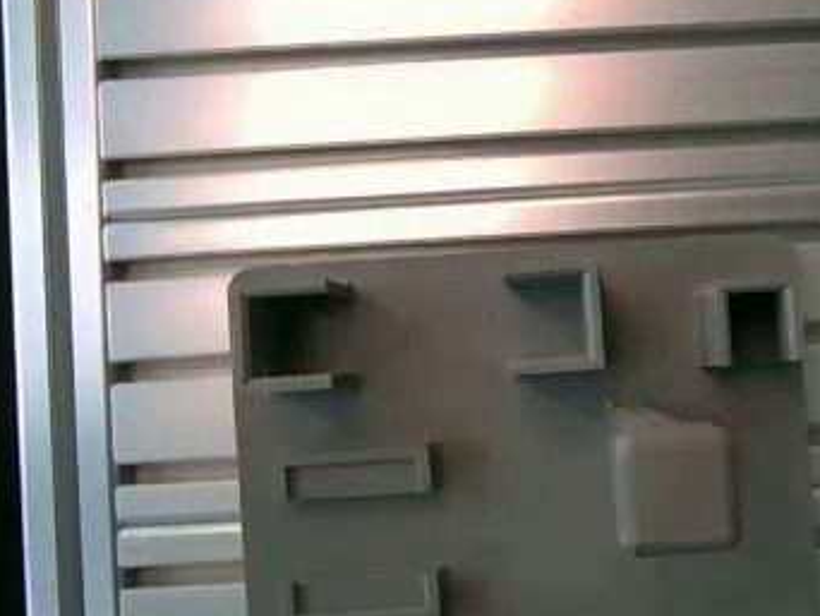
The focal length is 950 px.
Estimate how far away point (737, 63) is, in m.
0.373
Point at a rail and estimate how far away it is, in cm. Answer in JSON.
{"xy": [27, 339], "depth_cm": 36.7}
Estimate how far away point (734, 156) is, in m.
0.372
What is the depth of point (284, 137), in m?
0.371
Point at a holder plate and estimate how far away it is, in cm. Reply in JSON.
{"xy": [514, 411], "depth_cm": 36.2}
